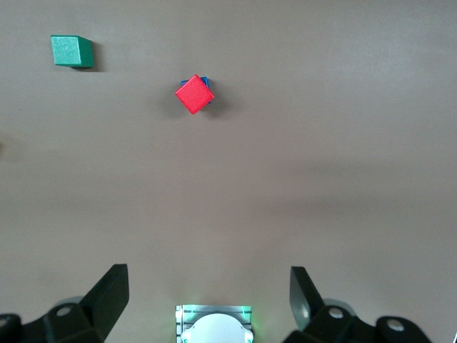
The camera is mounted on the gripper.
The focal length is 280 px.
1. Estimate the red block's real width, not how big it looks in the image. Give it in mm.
50
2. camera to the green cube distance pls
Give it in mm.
488
